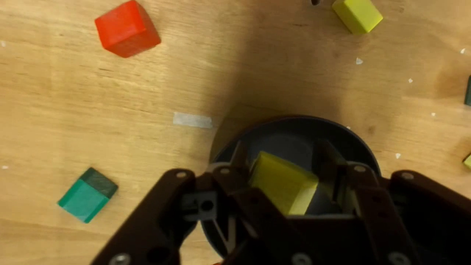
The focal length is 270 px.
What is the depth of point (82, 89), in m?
0.272
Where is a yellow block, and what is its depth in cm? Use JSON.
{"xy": [283, 184], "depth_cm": 15.3}
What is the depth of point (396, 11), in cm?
26.8
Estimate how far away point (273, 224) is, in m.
0.082
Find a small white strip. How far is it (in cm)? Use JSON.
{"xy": [193, 120], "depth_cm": 28.8}
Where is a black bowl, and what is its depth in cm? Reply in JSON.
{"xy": [346, 138], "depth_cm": 24.4}
